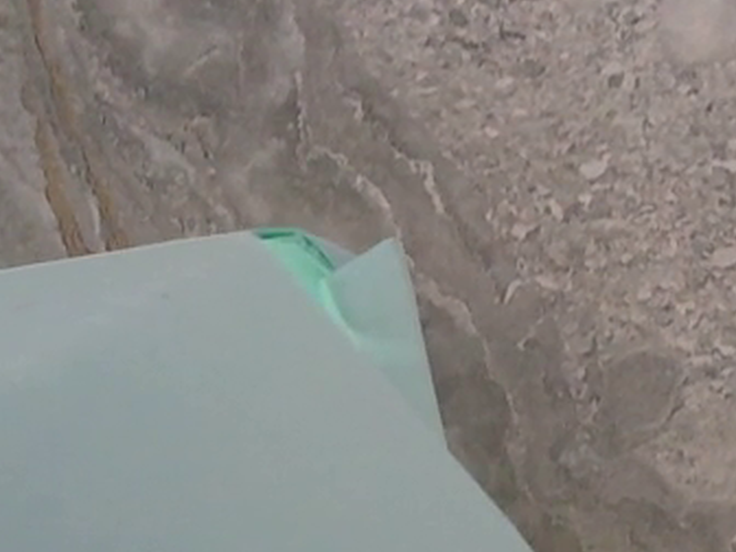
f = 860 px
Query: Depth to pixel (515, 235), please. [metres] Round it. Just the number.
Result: 0.12
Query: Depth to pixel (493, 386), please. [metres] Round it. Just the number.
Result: 0.12
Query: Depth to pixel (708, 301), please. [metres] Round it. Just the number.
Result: 0.12
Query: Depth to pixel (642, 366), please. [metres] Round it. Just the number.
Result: 0.12
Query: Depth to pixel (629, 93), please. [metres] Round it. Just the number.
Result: 0.12
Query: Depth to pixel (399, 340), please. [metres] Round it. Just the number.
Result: 0.12
